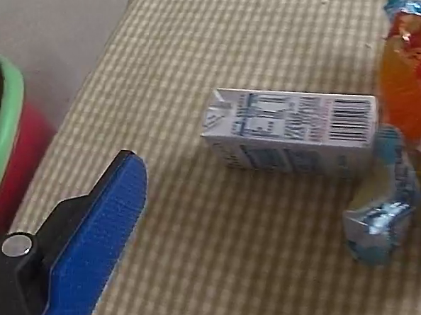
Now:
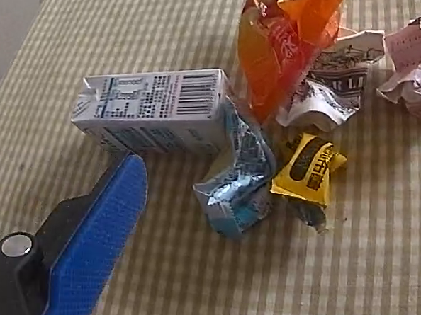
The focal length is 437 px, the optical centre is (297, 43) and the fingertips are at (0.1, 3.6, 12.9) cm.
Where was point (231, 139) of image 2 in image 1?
[389, 168]
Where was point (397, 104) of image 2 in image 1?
out of view
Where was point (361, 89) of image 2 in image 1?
out of view
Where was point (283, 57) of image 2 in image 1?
out of view
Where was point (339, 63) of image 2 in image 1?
out of view
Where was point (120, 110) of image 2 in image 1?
[262, 129]
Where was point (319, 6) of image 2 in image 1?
out of view
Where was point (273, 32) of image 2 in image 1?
out of view
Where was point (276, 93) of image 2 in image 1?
out of view
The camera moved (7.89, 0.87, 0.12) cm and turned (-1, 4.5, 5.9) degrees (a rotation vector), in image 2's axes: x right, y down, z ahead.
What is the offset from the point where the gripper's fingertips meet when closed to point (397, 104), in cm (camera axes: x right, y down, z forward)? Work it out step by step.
Match in image 1: out of view, so can't triangulate
Depth by eye ~ 29.5 cm
Right of the camera ~ 6.9 cm
Down from the camera ~ 4.2 cm
Offset = (right, down, depth) - fingertips = (6.9, 4.2, 29.5) - (0.1, 3.6, 12.9) = (6.8, 0.6, 16.6) cm
Between the fingers? no
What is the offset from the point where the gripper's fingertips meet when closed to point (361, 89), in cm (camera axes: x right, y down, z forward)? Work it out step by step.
Match in image 1: out of view, so can't triangulate
Depth by eye ~ 28.2 cm
Right of the camera = (x - centre x) * depth / focal length = (361 - 297) * 28.2 / 437 = 4.1 cm
Down from the camera = (y - centre y) * depth / focal length = (89 - 43) * 28.2 / 437 = 3.0 cm
Offset = (right, down, depth) - fingertips = (4.1, 3.0, 28.2) - (0.1, 3.6, 12.9) = (4.0, -0.6, 15.3) cm
Between the fingers? no
